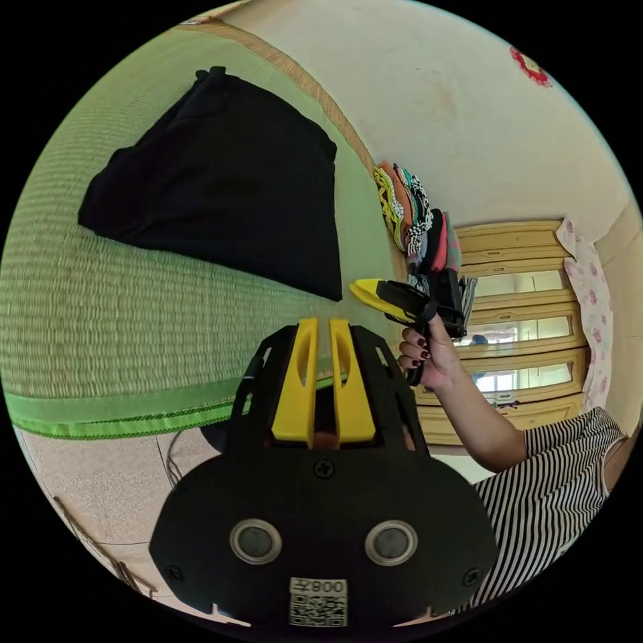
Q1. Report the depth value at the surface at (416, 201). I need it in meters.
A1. Approximately 0.680 meters.

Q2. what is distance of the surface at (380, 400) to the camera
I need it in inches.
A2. Approximately 2.9 inches.

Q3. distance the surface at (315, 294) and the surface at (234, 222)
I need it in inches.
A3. Approximately 5.5 inches.

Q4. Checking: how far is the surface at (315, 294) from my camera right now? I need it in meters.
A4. Approximately 0.255 meters.

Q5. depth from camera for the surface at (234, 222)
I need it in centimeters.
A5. Approximately 14.3 centimeters.

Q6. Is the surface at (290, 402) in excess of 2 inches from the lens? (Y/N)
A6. Y.

